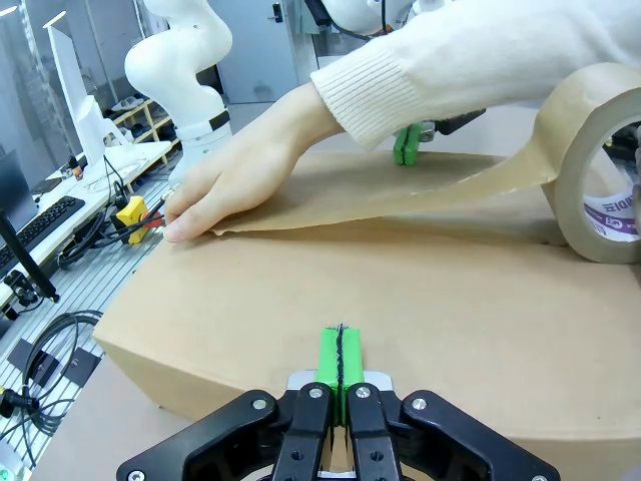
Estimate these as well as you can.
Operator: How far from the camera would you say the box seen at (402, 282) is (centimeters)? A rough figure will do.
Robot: 19 centimeters
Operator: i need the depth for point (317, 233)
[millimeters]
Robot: 242 millimeters
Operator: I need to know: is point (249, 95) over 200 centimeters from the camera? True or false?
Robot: true
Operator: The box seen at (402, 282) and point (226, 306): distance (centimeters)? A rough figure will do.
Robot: 10 centimeters
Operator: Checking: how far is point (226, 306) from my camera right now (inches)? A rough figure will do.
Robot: 8 inches
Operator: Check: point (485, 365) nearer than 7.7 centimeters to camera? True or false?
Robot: false
